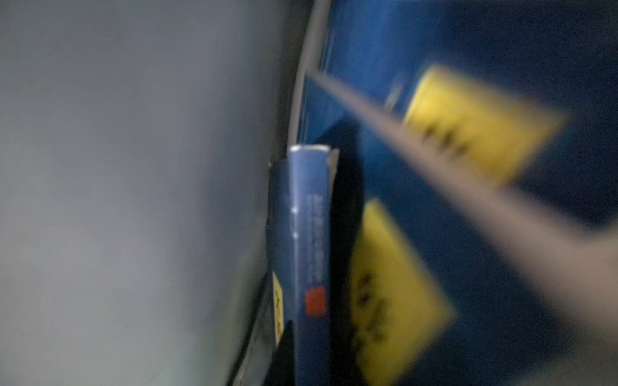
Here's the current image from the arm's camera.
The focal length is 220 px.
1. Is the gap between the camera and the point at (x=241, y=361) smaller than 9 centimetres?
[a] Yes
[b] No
[b] No
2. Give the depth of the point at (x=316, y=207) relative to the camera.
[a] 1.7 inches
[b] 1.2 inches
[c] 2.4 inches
[c] 2.4 inches
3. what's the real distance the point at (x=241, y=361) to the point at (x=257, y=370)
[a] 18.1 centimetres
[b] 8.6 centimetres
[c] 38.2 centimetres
[a] 18.1 centimetres
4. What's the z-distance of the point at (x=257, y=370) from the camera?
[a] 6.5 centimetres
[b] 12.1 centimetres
[a] 6.5 centimetres
